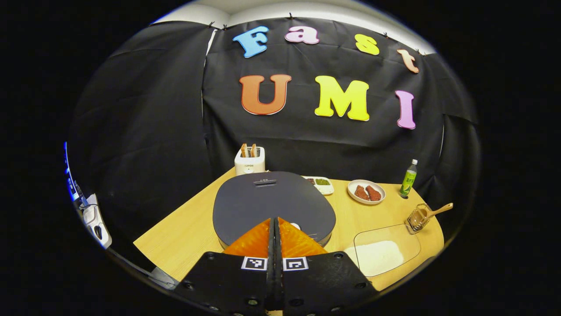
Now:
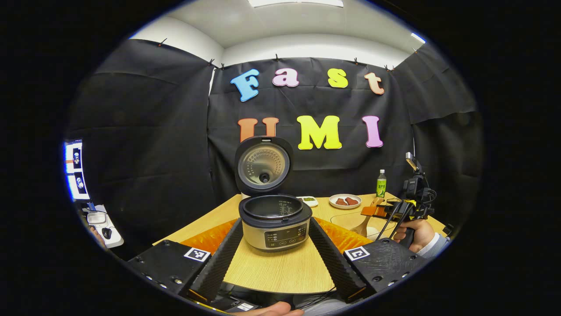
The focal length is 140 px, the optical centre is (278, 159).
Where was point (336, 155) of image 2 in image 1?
[360, 129]
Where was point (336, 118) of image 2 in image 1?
[365, 85]
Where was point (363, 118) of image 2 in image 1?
[396, 92]
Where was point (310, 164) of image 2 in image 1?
[328, 135]
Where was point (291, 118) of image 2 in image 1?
[308, 77]
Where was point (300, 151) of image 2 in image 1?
[317, 117]
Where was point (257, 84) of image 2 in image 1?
[265, 40]
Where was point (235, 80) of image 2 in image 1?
[239, 38]
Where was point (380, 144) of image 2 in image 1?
[413, 126]
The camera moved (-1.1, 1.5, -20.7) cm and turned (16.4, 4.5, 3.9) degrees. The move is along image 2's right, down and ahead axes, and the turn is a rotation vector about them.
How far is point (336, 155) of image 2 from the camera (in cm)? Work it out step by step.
Same point in image 1: (360, 129)
Lens distortion: too large to triangulate
Depth by eye ≈ 96.9 cm
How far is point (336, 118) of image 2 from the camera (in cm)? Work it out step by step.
Same point in image 1: (365, 85)
Lens distortion: too large to triangulate
Depth by eye ≈ 96.4 cm
